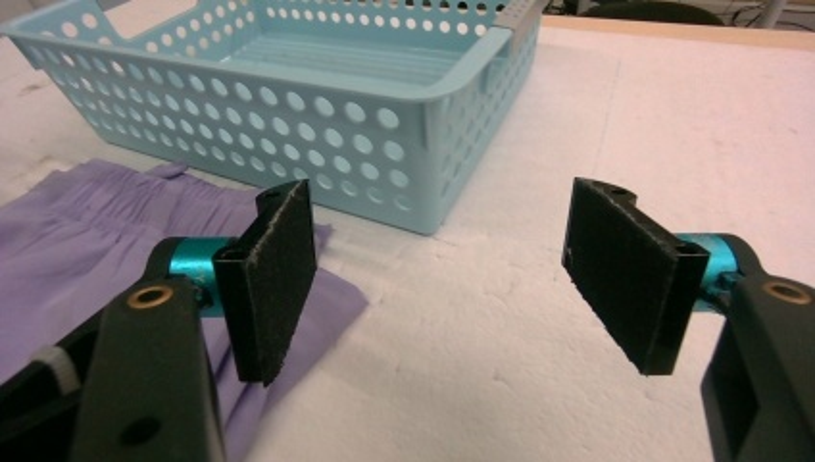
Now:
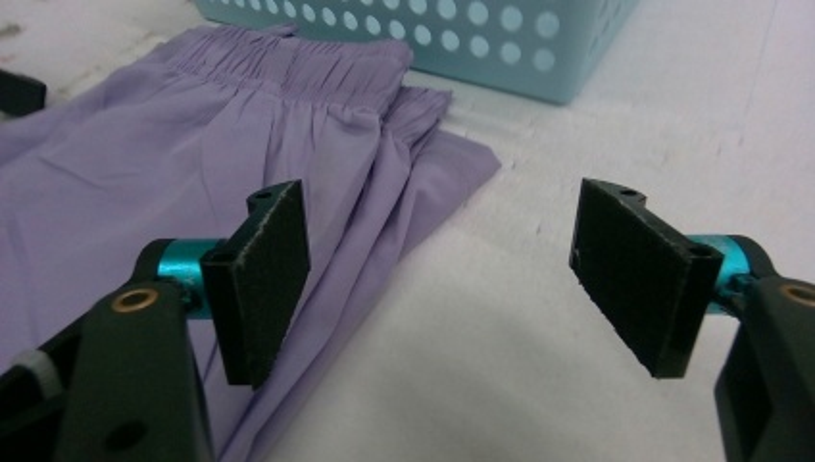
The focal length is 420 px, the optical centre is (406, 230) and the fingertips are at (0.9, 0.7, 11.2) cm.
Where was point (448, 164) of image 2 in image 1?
[315, 311]
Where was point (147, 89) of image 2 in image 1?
[24, 238]
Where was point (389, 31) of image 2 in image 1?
[272, 170]
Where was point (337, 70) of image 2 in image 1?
[216, 217]
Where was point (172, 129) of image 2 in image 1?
[45, 284]
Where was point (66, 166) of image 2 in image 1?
out of view
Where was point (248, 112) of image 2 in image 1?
[129, 260]
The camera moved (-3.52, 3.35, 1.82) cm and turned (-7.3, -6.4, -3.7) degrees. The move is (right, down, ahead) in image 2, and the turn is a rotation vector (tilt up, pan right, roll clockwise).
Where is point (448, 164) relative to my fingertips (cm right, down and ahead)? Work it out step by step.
Match in image 1: (315, 311)
Lens distortion: small
Corrected for the turn = (315, 311) rotated by (7.3, 6.4, 3.7) degrees = (361, 251)
Shift in x = 361 - 448 = -87 px
Pixels from centre = 361 - 406 = -45 px
Depth = (focal length × move right - pixels from centre × move ahead) / shift = (420 × (-3.52) - (-45) × 1.82) / (-87) = (-1478.4 - (-81.9)) / (-87) = -1396.5 / (-87) = 16.1 cm
Right of the camera = (x - centre x) × depth / focal length = (448 - 406) × 16.1 / 420 = 1.6 cm
Down from the camera = (y - centre y) × depth / focal length = (164 - 230) × 16.1 / 420 = -2.5 cm
Offset = (right, down, depth) - fingertips = (1.6, -2.5, 16.1) - (0.9, 0.7, 11.2) = (0.7, -3.2, 4.9) cm
Between the fingers? no
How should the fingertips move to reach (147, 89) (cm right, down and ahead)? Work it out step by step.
Match in image 1: (24, 238)
Lens distortion: small
Corrected for the turn = (24, 238) rotated by (7.3, 6.4, 3.7) degrees = (101, 165)
Shift in y = 165 - 89 = 76 px
Pixels from centre = 165 - 230 = -65 px
Depth = (focal length × move down - pixels from centre × move ahead) / shift = (420 × 3.35 - (-65) × 1.82) / 76 = (1407 - (-118.3)) / 76 = 1525.3 / 76 = 20.1 cm
Right of the camera ≈ -12.6 cm
Down from the camera ≈ -6.8 cm
Offset = (right, down, depth) - fingertips = (-12.6, -6.8, 20.1) - (0.9, 0.7, 11.2) = (-13.5, -7.5, 8.9) cm
Between the fingers? no
